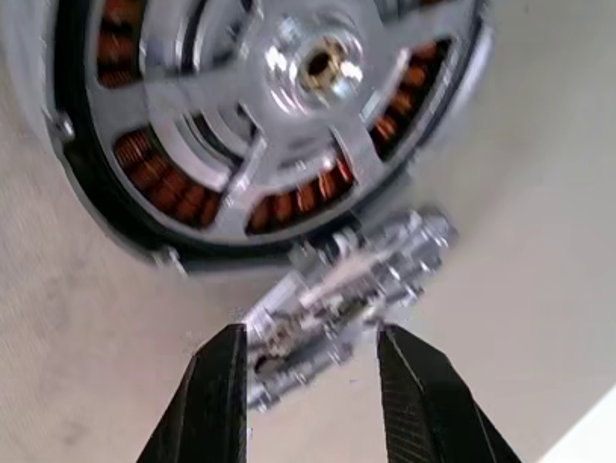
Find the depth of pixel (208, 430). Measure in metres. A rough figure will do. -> 0.07 metres
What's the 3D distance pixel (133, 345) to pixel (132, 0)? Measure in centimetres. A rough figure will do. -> 11 centimetres
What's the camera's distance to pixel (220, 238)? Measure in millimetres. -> 126 millimetres
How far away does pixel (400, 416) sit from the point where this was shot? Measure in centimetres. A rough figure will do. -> 9 centimetres
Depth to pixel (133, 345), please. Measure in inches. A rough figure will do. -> 7 inches
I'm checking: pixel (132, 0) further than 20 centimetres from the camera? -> no
